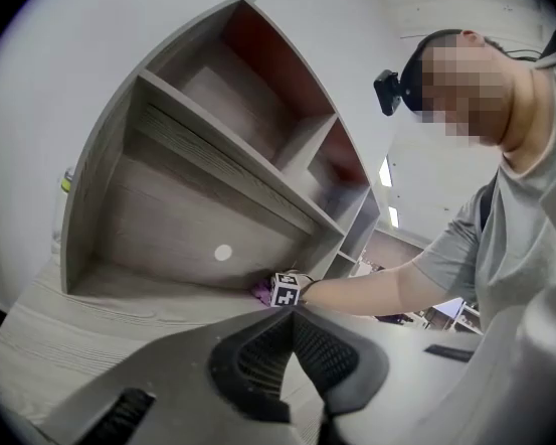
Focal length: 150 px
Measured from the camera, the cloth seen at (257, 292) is 48.3 cm away.
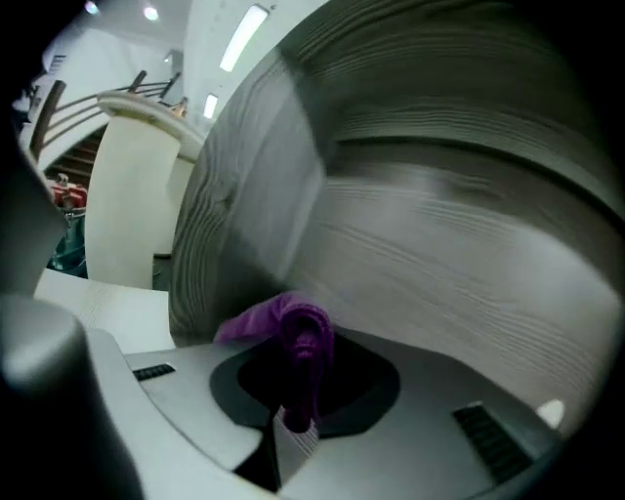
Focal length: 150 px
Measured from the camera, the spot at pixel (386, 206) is 11.7 cm away.
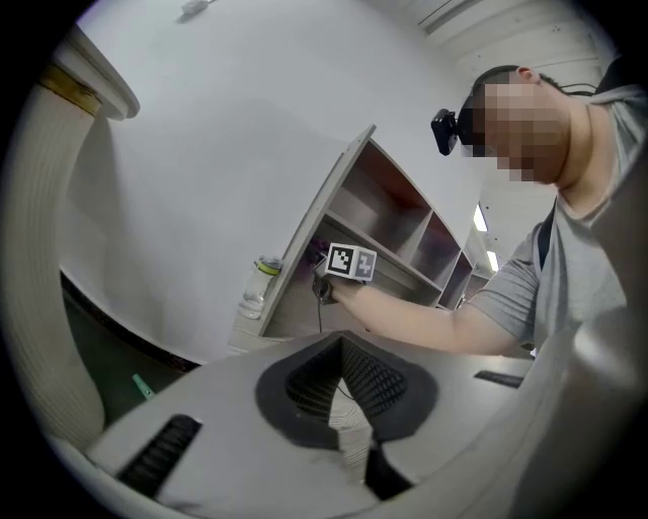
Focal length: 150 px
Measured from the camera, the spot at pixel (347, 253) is 29.7 cm away.
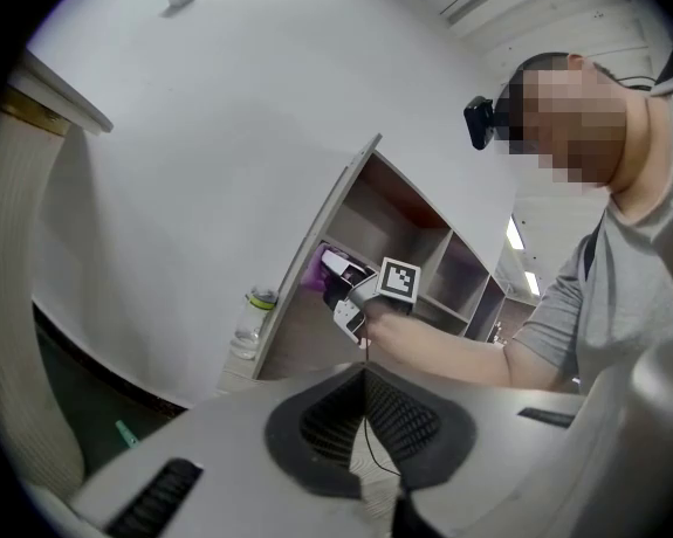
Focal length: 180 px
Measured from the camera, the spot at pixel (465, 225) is 63.0 cm away.
